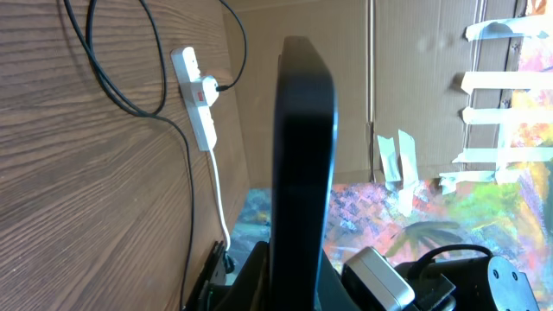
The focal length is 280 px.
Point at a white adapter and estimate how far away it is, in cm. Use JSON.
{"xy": [199, 86], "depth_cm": 51.3}
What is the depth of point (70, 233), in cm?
26.7
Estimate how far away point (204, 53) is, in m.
0.667
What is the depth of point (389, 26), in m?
0.825
